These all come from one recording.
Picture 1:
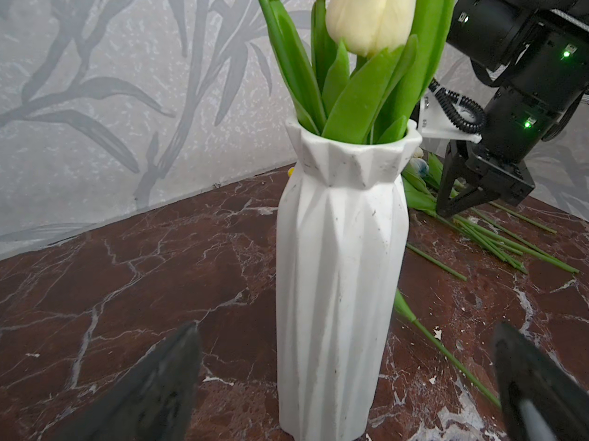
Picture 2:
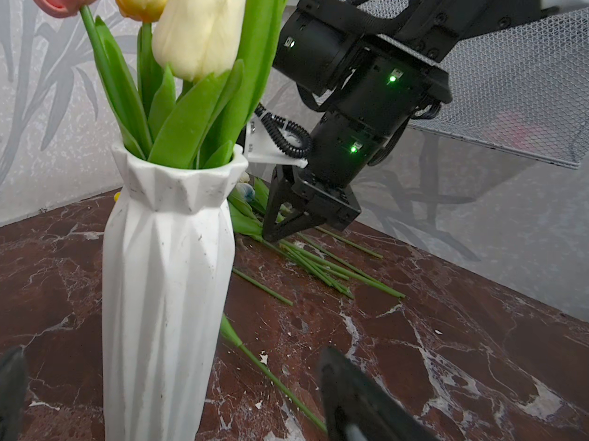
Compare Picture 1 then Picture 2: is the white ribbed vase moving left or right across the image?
Left.
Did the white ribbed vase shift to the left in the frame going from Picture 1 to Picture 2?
Yes.
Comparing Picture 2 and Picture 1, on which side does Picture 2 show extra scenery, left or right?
Right.
